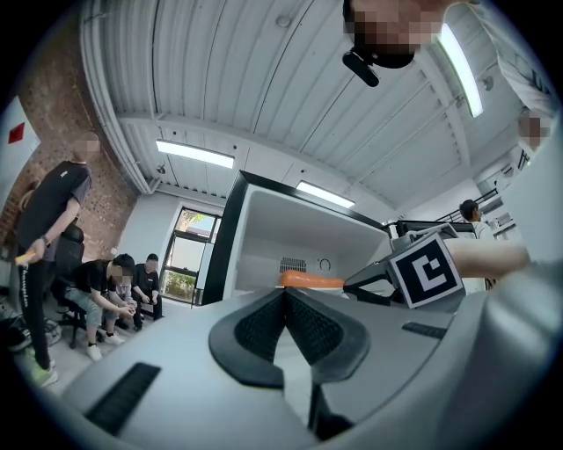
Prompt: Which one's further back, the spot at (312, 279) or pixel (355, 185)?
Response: Pixel (355, 185).

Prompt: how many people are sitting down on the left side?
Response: there look to be three people sitting there.

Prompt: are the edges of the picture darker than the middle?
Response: yes, the corners fade to black around a round, fisheye-style view.

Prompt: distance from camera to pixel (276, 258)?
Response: About 0.39m.

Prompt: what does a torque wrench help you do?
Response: it helps you tighten a bolt or nut to a set amount of torque.

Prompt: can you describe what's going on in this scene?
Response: a gripper with dark, textured fingers is in front of an open white container with something orange in it, and another gripper with a black and white square marker is reaching in from the right. around it is a room with a white ridged ceiling, bright strip lights and a brick wall, where several people are standing or sitting.

